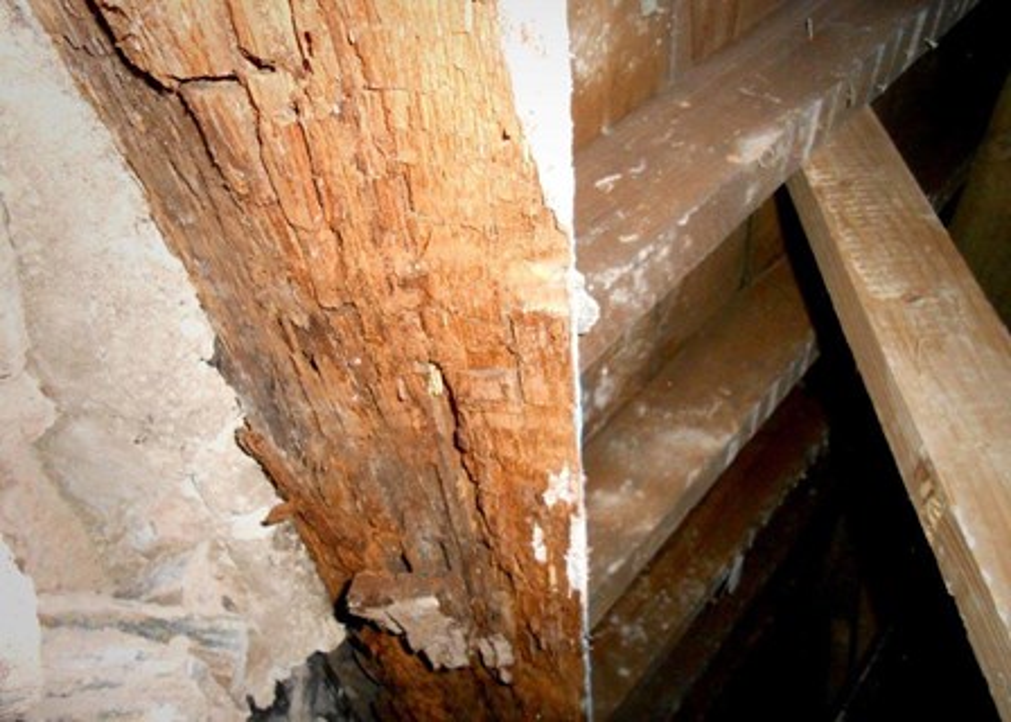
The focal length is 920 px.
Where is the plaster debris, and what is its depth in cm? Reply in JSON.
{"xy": [423, 630], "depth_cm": 52.4}
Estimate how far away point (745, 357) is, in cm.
78.4
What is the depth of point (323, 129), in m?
0.333
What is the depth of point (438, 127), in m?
0.335
